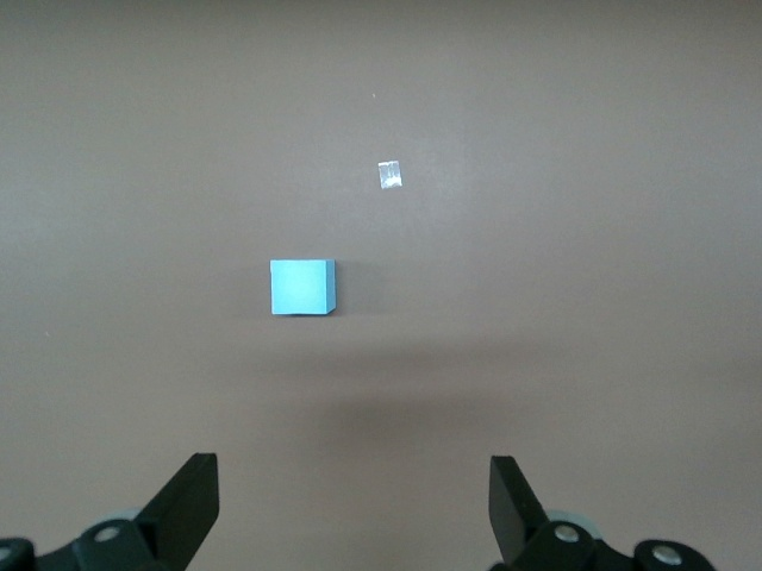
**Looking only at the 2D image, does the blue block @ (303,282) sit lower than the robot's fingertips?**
no

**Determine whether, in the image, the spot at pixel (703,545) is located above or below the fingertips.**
below

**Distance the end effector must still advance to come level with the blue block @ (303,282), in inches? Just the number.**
13.2

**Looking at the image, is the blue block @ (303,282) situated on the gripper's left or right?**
left

